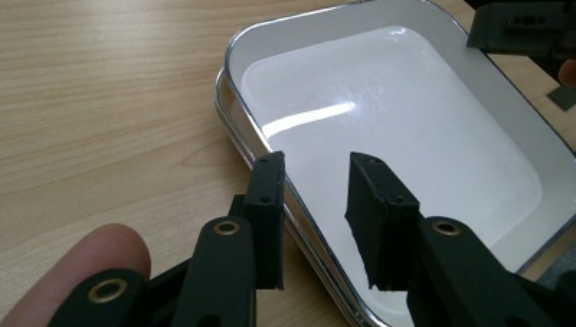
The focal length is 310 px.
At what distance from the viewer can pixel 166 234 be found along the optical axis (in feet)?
0.42

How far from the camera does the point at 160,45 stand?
0.18m

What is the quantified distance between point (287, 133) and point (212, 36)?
89 millimetres

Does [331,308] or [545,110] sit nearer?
[331,308]

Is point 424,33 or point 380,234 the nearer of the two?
point 380,234

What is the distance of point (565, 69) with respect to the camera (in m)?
0.18

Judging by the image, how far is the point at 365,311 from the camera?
91 mm

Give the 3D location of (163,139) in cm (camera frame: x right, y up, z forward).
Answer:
(-5.9, 1.2, 14.9)

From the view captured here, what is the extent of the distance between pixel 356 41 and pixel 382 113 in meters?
0.05

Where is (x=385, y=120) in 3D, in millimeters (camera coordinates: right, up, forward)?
(55, 24, 176)

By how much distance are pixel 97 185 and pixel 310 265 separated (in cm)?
9.5

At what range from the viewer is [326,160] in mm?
156

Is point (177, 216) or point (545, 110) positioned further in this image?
point (545, 110)

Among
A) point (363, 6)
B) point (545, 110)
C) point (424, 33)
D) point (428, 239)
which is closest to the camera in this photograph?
point (428, 239)

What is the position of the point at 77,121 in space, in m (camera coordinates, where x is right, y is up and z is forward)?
(-0.096, 0.019, 0.141)

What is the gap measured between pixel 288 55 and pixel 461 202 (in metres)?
0.12

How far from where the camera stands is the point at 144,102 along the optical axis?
0.16 m

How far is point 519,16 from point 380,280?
169 mm

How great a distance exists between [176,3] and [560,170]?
252 mm

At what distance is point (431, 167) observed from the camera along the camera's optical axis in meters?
0.17

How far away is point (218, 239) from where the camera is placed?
63mm

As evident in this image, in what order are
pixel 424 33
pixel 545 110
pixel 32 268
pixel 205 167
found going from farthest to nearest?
1. pixel 545 110
2. pixel 424 33
3. pixel 205 167
4. pixel 32 268

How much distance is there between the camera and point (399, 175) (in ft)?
0.54
